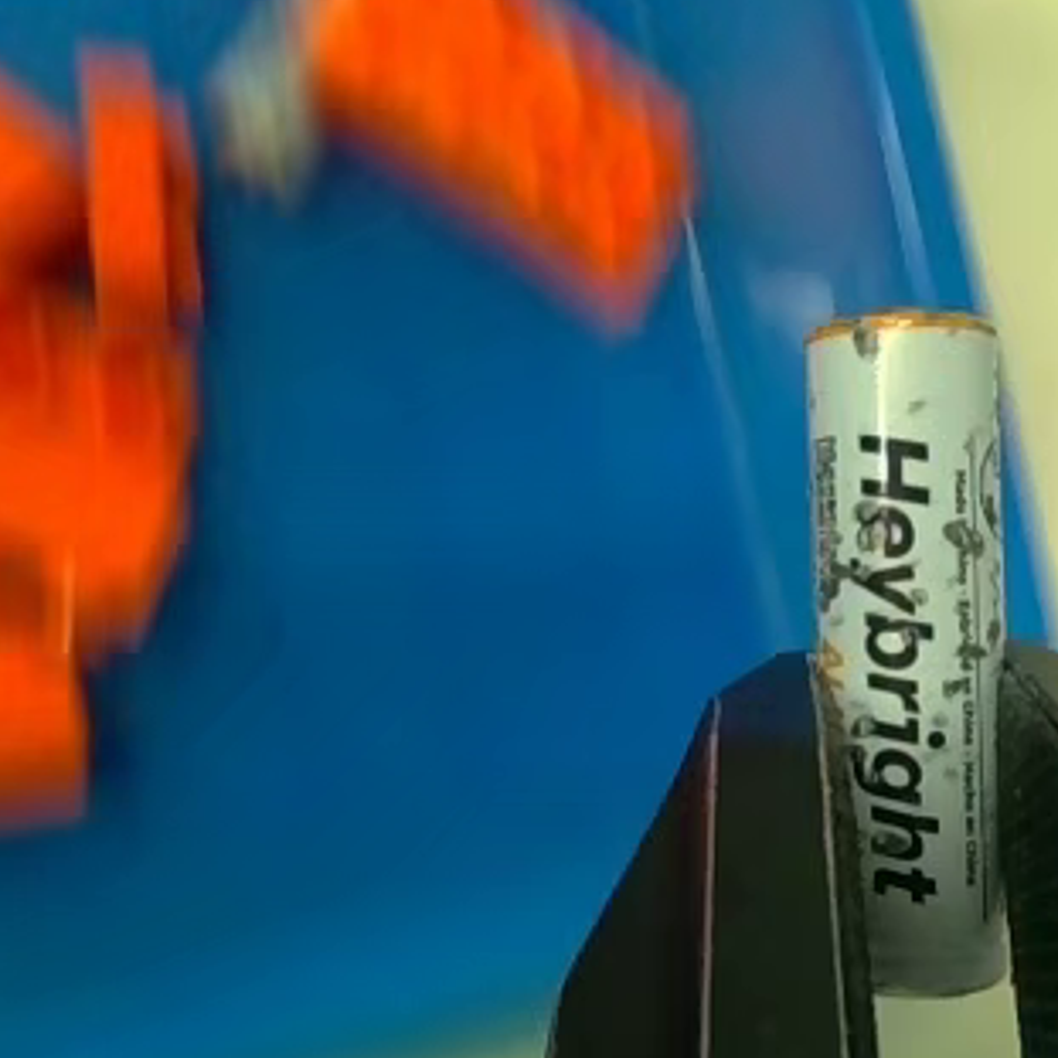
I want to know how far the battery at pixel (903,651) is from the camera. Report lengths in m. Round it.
about 0.09 m
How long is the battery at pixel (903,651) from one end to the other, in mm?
about 44 mm
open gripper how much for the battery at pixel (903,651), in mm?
about 12 mm
